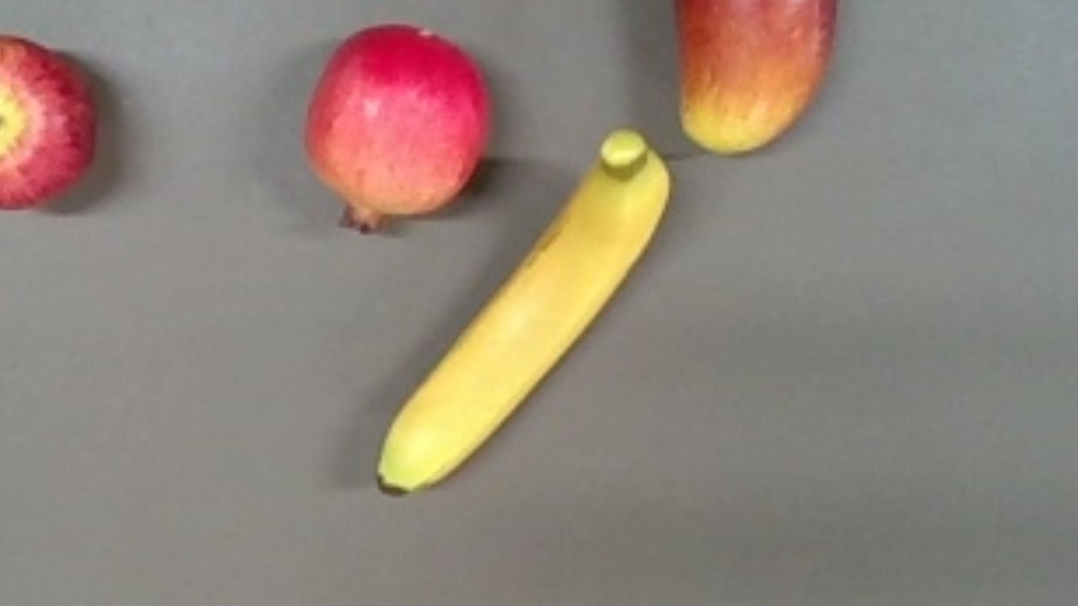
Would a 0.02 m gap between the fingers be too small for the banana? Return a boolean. True
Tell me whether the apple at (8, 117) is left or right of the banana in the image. left
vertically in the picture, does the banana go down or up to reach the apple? up
